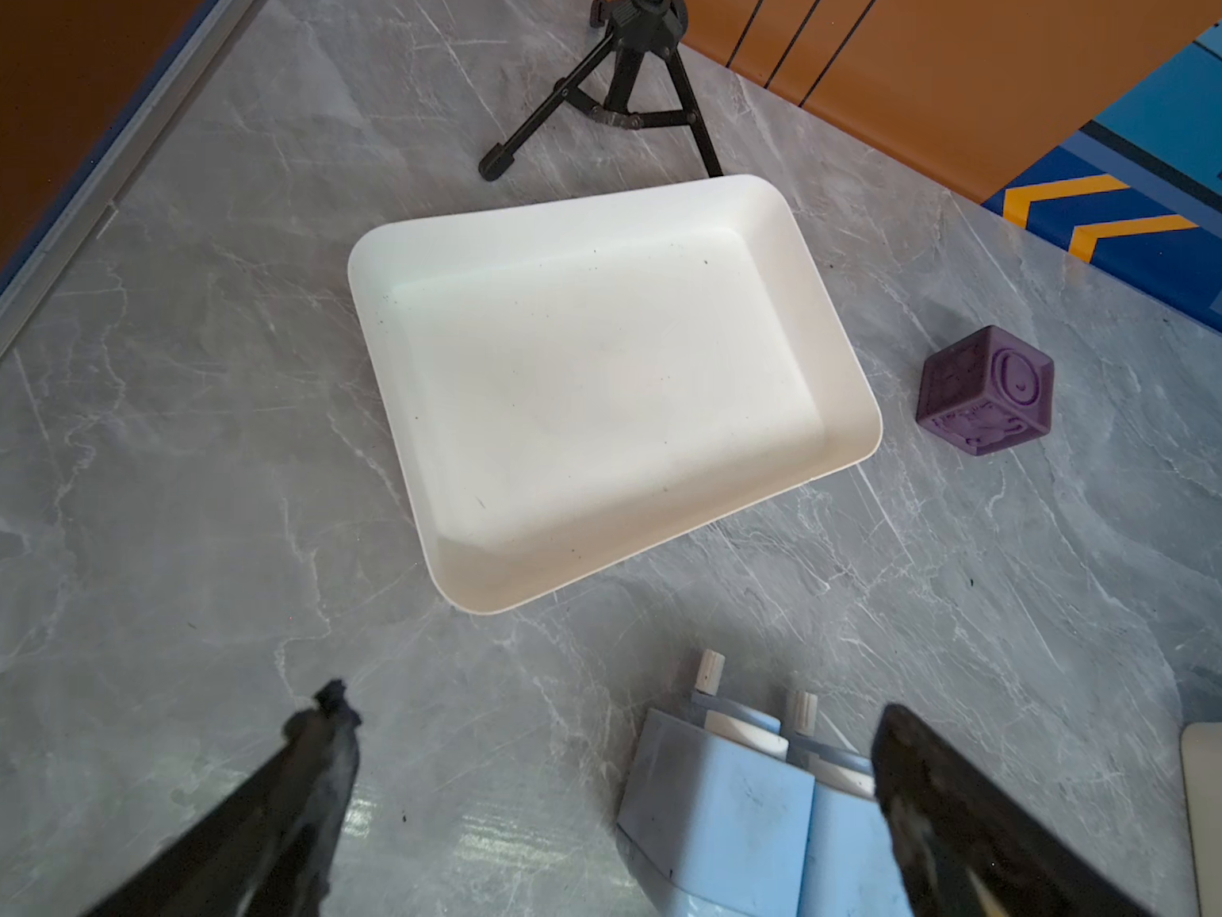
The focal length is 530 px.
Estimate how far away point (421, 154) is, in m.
0.334
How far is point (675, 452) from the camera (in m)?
0.324
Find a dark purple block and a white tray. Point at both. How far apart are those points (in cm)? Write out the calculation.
Dark purple block: at (988, 383), depth ≈ 34.6 cm
White tray: at (618, 366), depth ≈ 32.9 cm
Difference across the image ≈ 24.1 cm
Depth difference = 34.6 - 32.9 = 1.7 cm
Distance = √(difference across the image² + depth difference²) = √(24.1² + 1.7²) = 24.2 cm
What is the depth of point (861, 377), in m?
0.329
